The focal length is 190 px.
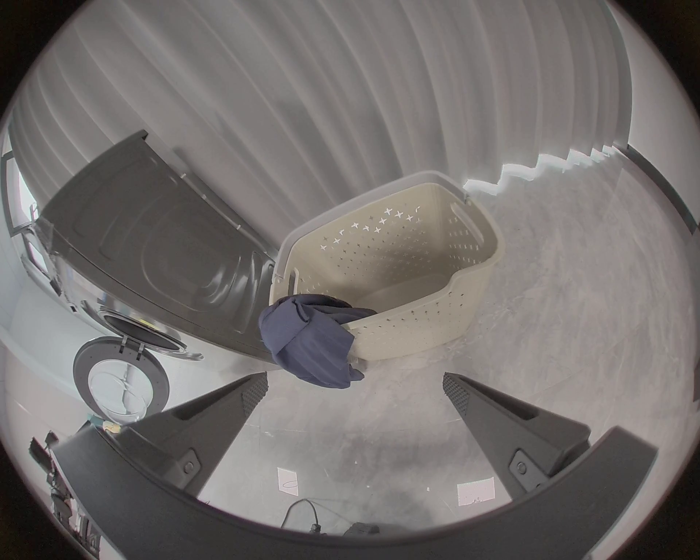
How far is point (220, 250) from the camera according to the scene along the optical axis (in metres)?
0.50

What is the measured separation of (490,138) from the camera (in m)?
0.50

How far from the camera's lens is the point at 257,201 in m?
0.71

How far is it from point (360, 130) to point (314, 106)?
0.17m

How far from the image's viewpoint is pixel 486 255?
0.820 ft

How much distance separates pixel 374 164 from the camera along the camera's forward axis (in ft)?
2.04

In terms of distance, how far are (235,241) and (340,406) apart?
62.3cm

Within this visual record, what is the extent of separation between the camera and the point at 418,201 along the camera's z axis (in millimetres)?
383

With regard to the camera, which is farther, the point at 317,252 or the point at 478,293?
the point at 317,252

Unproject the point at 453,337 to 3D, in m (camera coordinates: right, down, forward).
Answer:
(0.266, 0.148, 0.438)

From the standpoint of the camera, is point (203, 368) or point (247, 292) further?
point (203, 368)

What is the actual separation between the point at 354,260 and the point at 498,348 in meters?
0.46

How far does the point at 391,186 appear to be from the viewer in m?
0.36

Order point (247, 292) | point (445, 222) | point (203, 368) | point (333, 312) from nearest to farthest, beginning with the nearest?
1. point (333, 312)
2. point (445, 222)
3. point (247, 292)
4. point (203, 368)

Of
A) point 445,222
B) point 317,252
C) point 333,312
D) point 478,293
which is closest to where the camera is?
point 478,293

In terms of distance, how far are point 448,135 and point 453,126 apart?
0.04m

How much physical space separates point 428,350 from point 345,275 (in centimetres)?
32.5

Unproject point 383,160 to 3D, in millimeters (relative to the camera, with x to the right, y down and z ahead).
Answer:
(119, -423, 602)

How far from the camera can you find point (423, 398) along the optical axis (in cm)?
42.7

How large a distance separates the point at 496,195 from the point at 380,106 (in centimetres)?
58.9

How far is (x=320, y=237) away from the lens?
1.460 feet

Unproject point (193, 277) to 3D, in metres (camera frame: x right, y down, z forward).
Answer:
(-0.399, -0.003, 0.396)

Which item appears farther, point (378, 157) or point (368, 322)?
point (378, 157)
